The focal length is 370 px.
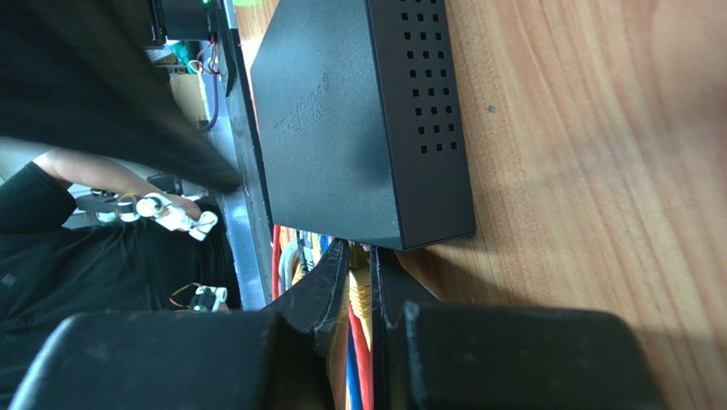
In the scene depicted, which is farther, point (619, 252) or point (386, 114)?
point (386, 114)

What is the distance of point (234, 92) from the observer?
466mm

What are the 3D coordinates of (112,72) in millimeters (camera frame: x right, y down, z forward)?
(-58, -31, 86)

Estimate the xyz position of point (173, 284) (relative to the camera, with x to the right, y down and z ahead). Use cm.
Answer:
(-48.3, 21.4, 95.1)

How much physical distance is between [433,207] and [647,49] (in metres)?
0.05

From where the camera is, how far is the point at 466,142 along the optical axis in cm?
10.3

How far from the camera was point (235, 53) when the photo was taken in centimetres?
41.9

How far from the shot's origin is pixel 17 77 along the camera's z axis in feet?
0.25

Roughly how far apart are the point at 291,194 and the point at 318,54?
72mm

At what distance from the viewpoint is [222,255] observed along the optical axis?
1.03 meters

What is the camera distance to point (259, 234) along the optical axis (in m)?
0.46

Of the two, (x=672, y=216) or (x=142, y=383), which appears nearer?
(x=142, y=383)

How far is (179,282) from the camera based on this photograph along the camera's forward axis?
0.96m

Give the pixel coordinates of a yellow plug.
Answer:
(359, 290)

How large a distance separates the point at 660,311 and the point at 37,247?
1156 mm

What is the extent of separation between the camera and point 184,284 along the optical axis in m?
0.96

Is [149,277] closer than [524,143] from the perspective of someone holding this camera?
No
